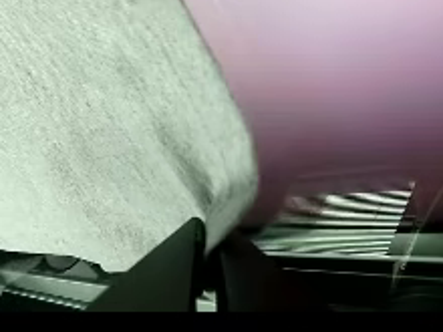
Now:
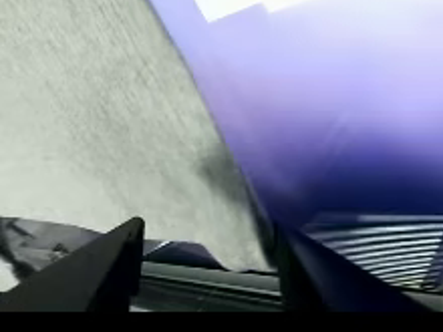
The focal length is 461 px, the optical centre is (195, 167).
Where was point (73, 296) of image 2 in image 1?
on the gripper
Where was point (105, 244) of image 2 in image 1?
on the gripper
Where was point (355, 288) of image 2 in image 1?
on the gripper
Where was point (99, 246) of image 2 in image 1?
on the gripper
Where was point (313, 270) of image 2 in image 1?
on the gripper
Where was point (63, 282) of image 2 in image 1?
on the gripper
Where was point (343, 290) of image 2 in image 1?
on the gripper
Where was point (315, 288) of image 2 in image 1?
on the gripper
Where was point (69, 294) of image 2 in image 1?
on the gripper
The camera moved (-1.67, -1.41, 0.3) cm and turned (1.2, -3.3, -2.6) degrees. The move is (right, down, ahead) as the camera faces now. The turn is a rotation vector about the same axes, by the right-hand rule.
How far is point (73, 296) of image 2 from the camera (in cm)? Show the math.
Same point in image 1: it moves with the camera, so can't triangulate
Estimated depth ≈ 10.5 cm
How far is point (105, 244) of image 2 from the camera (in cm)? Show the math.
Same point in image 1: it moves with the camera, so can't triangulate
Estimated depth ≈ 13.7 cm
